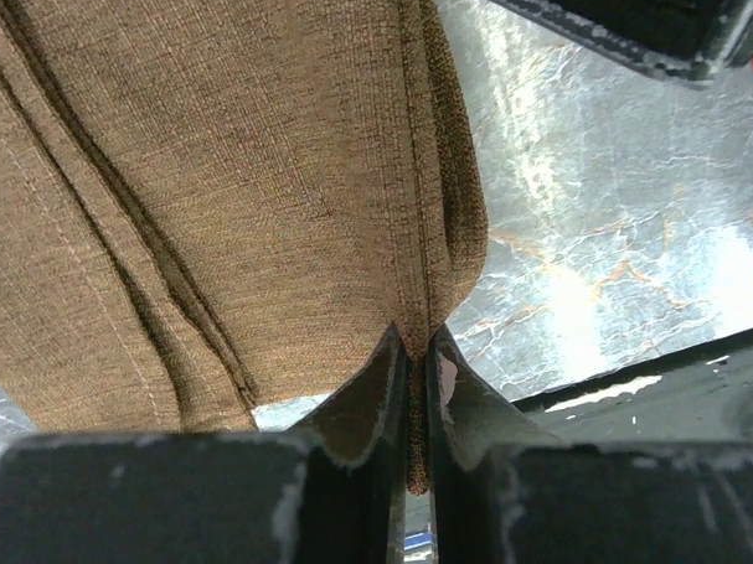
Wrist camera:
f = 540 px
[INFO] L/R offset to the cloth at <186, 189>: left 0.06 meters
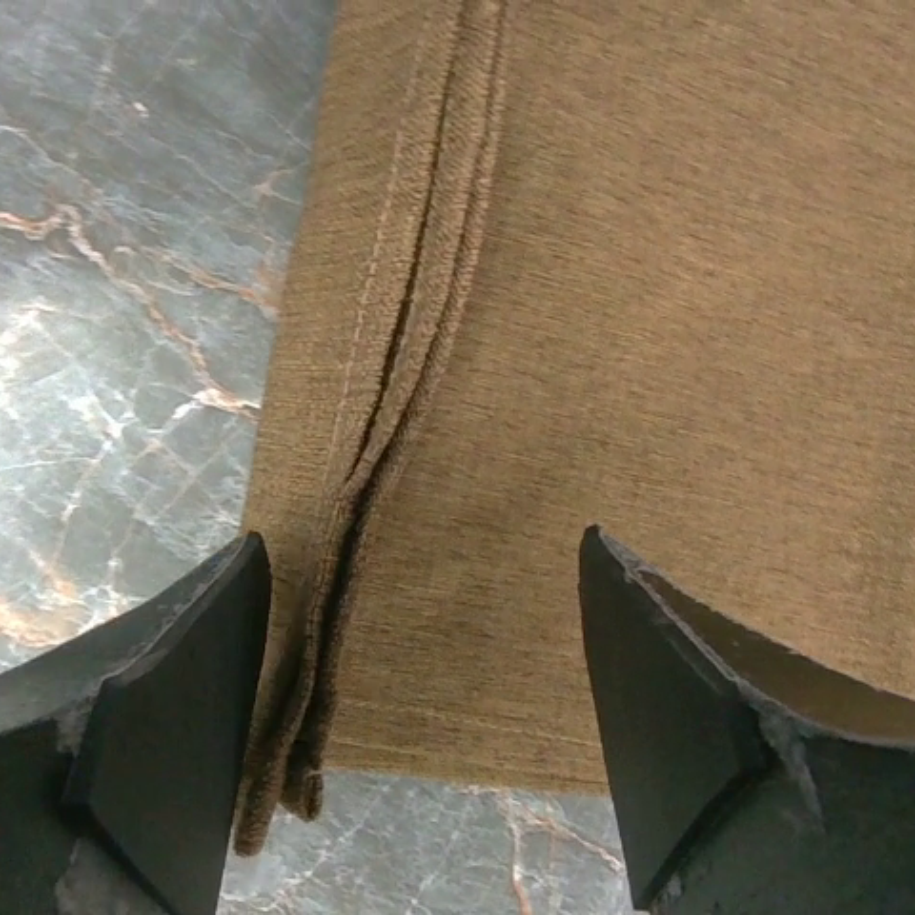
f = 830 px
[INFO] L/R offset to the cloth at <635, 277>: right 0.05 meters
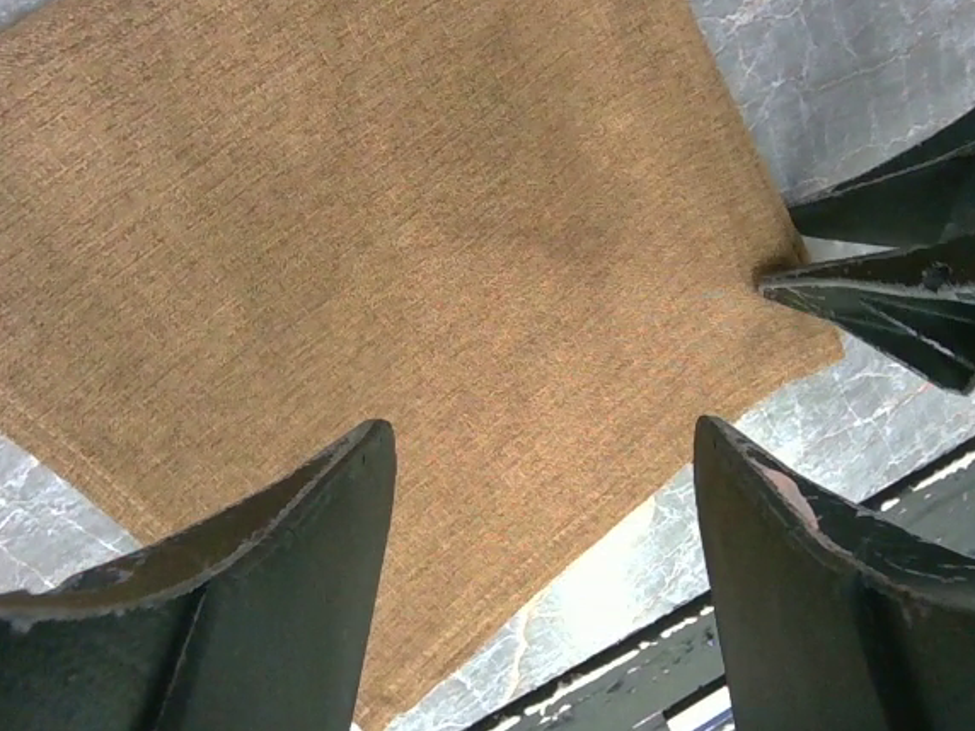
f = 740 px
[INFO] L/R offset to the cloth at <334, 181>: left 0.06 meters
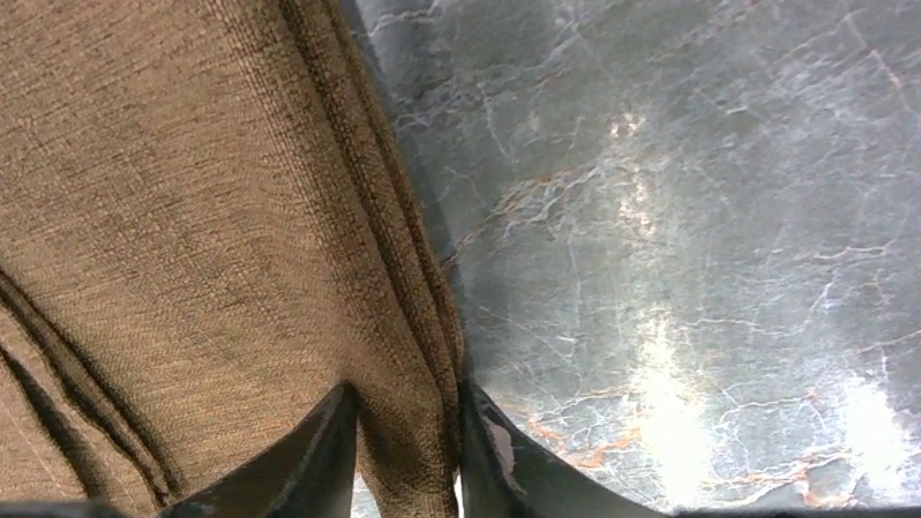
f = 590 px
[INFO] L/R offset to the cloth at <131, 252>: left 0.06 meters
